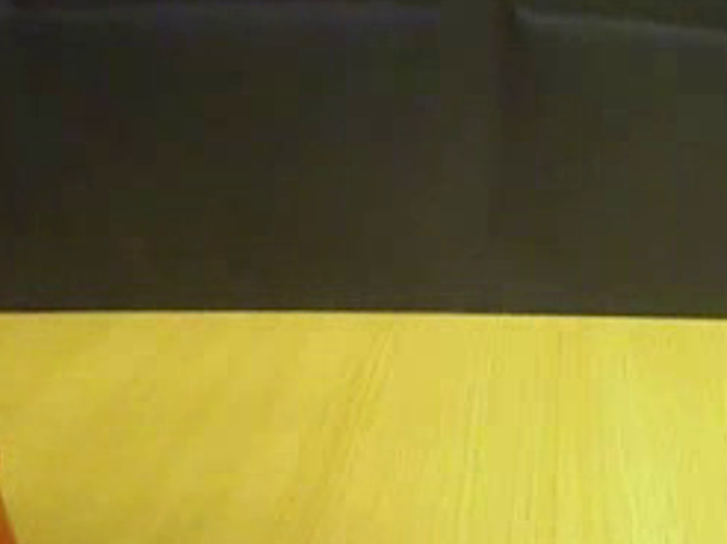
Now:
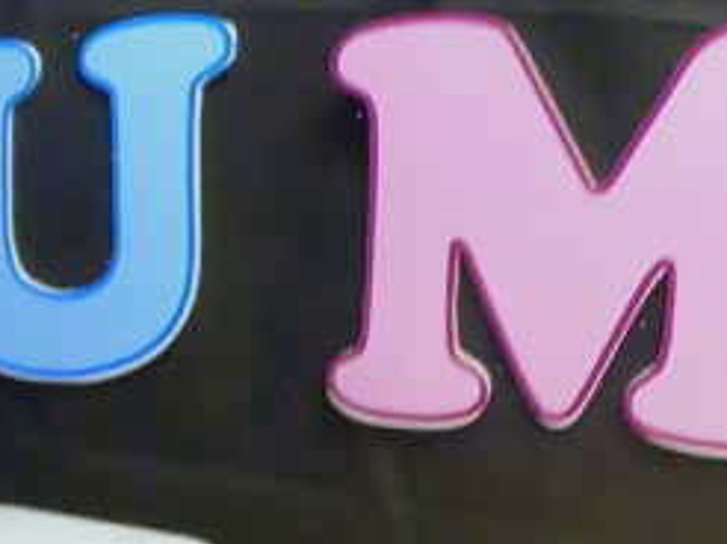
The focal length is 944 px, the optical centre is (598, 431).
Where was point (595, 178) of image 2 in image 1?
out of view
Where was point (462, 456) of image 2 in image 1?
out of view
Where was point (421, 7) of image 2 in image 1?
out of view
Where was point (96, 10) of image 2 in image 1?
out of view
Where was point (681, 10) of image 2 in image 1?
out of view
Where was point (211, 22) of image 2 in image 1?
out of view
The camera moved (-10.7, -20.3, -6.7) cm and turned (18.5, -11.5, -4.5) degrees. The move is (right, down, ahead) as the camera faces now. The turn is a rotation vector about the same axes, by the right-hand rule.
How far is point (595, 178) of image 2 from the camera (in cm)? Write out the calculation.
Match in image 1: out of view, so can't triangulate
Estimated depth ≈ 55.7 cm
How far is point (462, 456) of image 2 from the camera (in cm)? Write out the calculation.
Match in image 1: out of view, so can't triangulate
Estimated depth ≈ 63.0 cm
